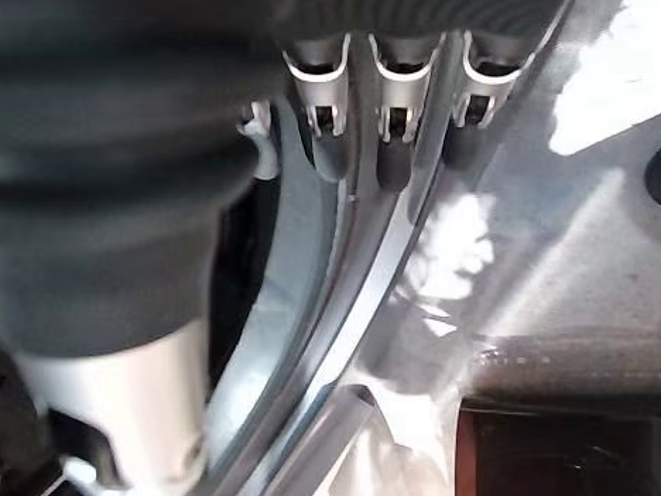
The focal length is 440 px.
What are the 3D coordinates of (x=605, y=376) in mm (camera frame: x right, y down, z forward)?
(322, 150, 502)

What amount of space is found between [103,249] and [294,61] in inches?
3.12

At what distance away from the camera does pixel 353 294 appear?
0.31 metres

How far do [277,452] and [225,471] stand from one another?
51mm

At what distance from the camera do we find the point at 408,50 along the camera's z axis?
11.4 cm

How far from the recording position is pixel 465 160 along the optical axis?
156mm

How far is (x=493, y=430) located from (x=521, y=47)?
50.2 cm

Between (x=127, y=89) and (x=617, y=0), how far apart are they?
1.689ft

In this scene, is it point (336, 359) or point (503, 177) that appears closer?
point (336, 359)

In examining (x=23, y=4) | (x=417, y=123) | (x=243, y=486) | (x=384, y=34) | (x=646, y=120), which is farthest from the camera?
(x=646, y=120)

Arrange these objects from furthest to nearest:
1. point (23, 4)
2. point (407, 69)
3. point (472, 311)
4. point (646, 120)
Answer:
point (472, 311)
point (646, 120)
point (407, 69)
point (23, 4)

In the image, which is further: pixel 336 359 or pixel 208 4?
pixel 336 359

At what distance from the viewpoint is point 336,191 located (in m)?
0.20

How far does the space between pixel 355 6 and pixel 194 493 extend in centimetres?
9.0

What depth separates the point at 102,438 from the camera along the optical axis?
0.224 feet

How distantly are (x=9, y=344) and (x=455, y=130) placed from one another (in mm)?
128

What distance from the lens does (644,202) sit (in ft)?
1.49

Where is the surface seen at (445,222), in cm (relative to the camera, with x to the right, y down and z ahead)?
(14.0, -3.0, 53.9)

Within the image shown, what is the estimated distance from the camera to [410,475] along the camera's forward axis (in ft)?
2.11

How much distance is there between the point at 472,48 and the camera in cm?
10.8

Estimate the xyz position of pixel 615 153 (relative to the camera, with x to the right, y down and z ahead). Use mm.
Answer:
(289, -95, 454)

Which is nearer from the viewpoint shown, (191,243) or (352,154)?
(191,243)

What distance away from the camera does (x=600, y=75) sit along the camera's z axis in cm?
44.4
